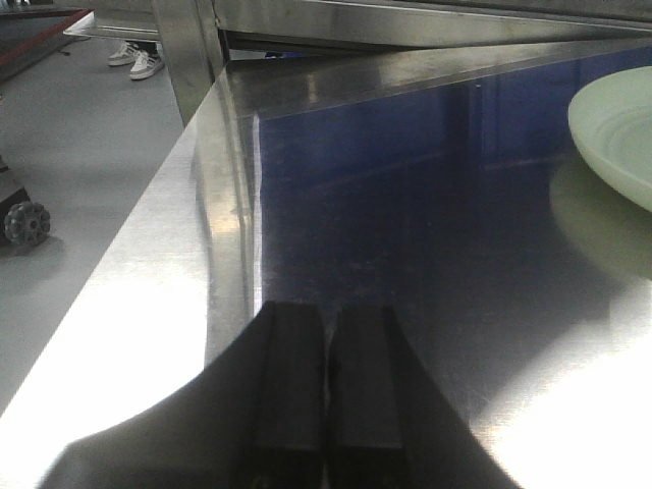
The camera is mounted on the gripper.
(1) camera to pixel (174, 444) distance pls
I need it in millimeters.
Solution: The camera is 68 mm from pixel (174, 444).
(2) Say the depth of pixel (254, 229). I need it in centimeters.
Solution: 30.4 cm.
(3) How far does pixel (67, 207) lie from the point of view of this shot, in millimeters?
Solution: Close to 1765 mm.
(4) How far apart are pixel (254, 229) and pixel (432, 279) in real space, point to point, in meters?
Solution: It's about 0.110 m.
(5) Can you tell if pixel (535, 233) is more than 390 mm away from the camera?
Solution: Nope.
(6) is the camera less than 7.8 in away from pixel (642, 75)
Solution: Nope.
